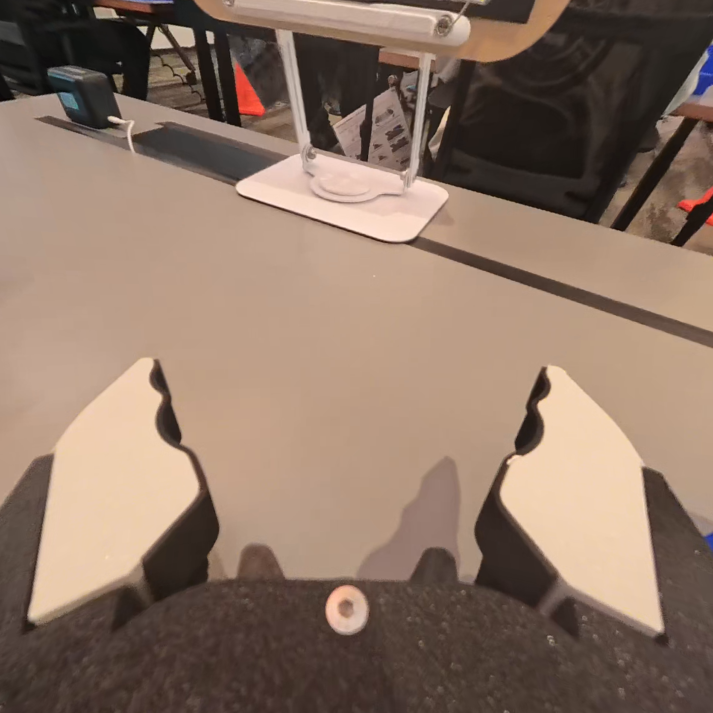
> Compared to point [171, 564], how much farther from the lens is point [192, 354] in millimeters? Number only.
173
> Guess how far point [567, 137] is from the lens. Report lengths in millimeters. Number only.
889
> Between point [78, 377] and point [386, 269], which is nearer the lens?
point [78, 377]
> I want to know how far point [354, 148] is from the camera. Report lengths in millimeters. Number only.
1548
